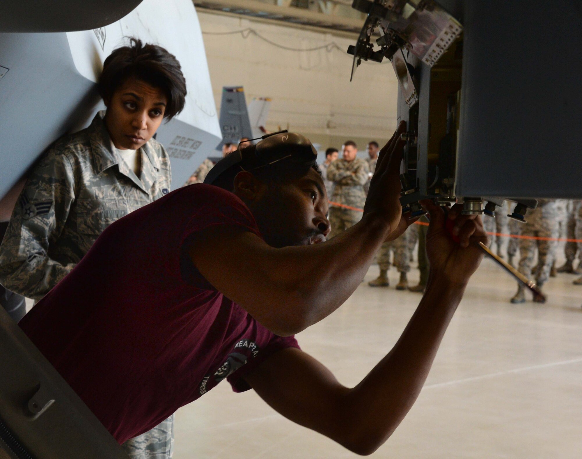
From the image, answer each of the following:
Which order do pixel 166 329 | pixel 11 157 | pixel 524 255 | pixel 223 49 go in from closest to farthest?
pixel 166 329
pixel 11 157
pixel 524 255
pixel 223 49

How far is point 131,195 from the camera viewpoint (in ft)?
5.08

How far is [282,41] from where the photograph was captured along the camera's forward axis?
13.9m

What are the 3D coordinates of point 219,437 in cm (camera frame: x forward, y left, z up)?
(247, 30, -87)

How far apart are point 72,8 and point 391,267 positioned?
8519mm

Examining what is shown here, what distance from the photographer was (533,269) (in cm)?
723

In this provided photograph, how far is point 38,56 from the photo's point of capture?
1118 mm

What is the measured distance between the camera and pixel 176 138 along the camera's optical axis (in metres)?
2.24

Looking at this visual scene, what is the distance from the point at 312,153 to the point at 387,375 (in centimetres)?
40

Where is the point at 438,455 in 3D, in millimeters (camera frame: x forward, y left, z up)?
(2350, -584, -899)

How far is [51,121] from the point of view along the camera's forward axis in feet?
4.43

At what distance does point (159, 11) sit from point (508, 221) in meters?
7.58

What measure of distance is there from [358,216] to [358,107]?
833 cm

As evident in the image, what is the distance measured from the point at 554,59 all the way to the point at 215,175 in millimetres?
566

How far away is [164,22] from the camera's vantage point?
2.15 m

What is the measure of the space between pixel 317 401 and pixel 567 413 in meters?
2.31

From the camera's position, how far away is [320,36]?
47.4 ft

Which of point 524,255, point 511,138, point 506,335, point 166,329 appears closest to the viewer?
point 511,138

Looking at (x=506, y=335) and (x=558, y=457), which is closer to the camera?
(x=558, y=457)

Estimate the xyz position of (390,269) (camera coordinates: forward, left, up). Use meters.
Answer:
(8.77, -1.48, -0.59)

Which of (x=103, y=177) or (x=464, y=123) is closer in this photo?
(x=464, y=123)

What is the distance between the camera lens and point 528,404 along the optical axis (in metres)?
2.96

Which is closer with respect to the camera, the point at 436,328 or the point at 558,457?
the point at 436,328
